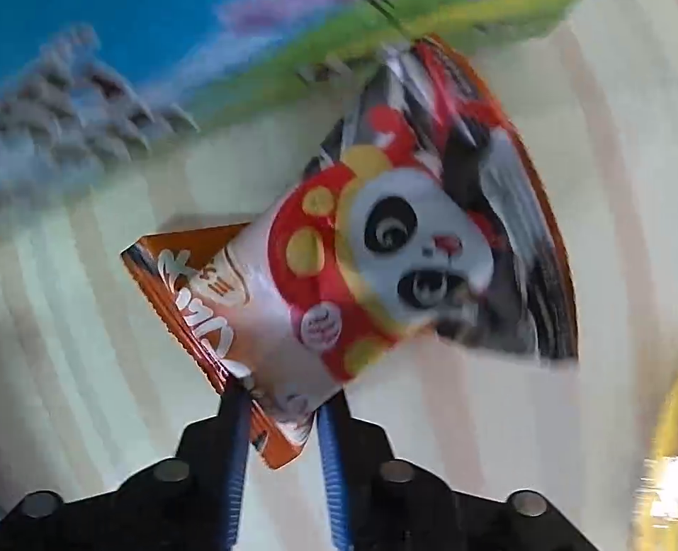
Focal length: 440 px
**How far does the camera sit from pixel (x=336, y=396)?
[1] 10.1 centimeters
[2] 5.9 centimeters**
1

**please estimate depth for pixel (x=97, y=201)
[1] 24.0 centimeters
[2] 11.9 centimeters**
2

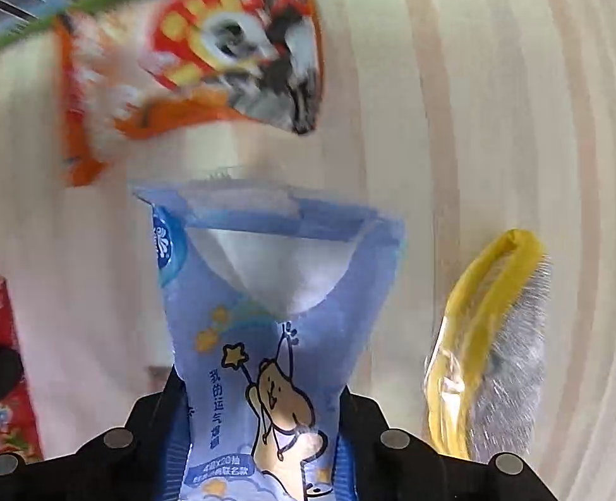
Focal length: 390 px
**How far does the camera sit from pixel (x=342, y=472)?
[1] 3.0 centimeters
[2] 5.0 centimeters
[3] 8.2 centimeters
[4] 13.6 centimeters**
3

**please estimate depth for pixel (x=484, y=162)
[1] 16.6 centimeters
[2] 32.6 centimeters
[3] 64.2 centimeters
[4] 126.3 centimeters**
1

